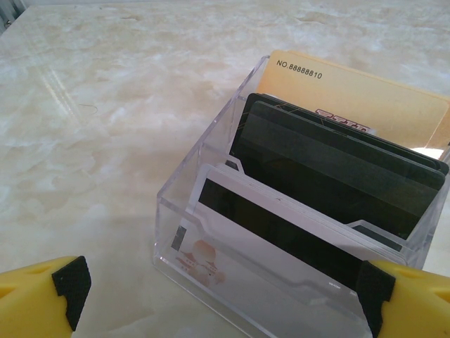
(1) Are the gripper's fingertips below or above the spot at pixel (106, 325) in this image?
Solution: The gripper's fingertips appear above the spot at pixel (106, 325) in the image.
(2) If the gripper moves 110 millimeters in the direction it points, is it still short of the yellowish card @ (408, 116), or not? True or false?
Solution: False
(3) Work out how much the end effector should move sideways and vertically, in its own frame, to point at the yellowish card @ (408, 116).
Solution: Move 8.4 centimeters to the right and 4.0 centimeters up.
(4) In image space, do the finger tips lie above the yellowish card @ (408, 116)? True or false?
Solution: False.
